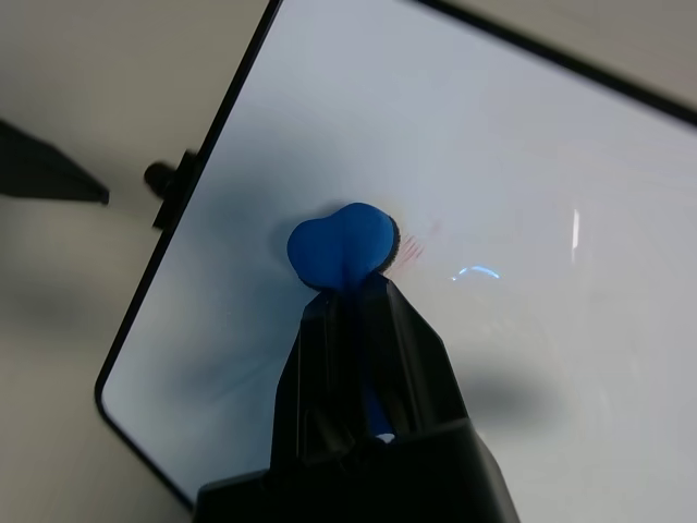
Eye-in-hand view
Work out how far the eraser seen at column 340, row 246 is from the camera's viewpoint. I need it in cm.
13.4
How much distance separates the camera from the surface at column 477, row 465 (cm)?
6.1
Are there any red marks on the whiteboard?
Yes, there are some faint red strokes on it.
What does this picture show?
A black gripper holds a blue eraser against a black-framed whiteboard that has a small patch of red marks on it.
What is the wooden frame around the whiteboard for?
The whiteboard's frame doesn't look wooden; it is a thin black edging.
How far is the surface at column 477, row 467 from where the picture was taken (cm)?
6.1
